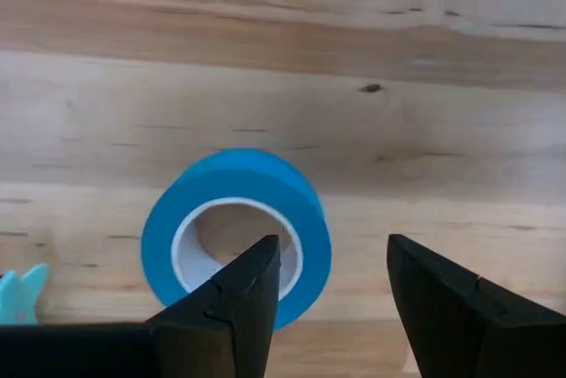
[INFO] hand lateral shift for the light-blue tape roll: Left: 29 millimetres
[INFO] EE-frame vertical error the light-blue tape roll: Up: 23 millimetres
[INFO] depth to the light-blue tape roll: 103 millimetres
